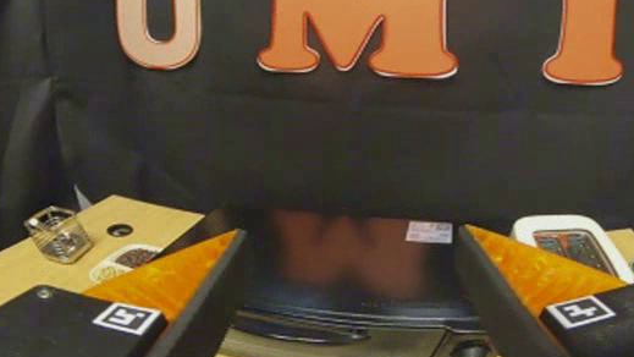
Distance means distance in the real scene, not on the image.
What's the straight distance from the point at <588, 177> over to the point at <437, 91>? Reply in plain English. Looks like 36.3 cm.
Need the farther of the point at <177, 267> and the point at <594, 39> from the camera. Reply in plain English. The point at <594, 39>, I'd say.
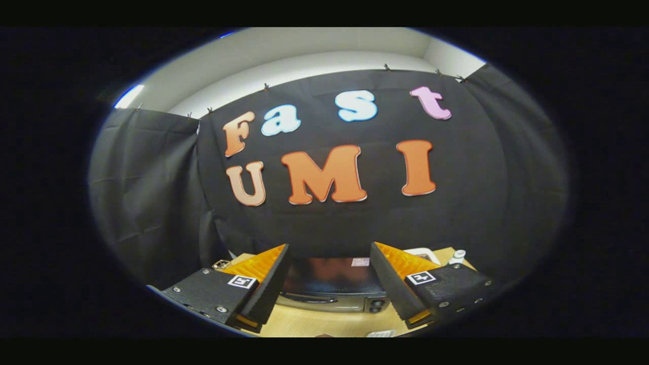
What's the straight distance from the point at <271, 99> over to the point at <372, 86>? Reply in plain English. Looks like 55.6 cm.
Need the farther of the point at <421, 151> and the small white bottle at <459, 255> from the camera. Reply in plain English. The point at <421, 151>, I'd say.
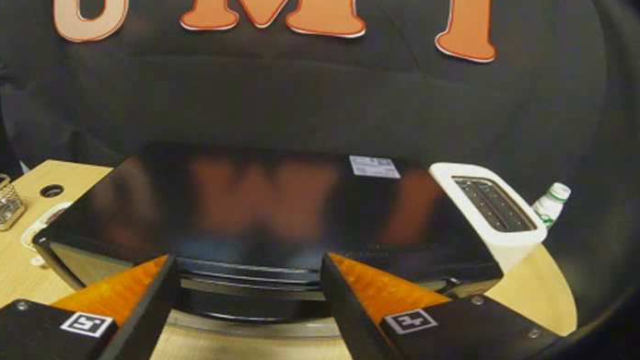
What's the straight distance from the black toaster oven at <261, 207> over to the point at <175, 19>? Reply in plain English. Looks like 50.8 cm.
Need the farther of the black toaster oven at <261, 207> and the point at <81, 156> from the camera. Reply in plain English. The point at <81, 156>, I'd say.
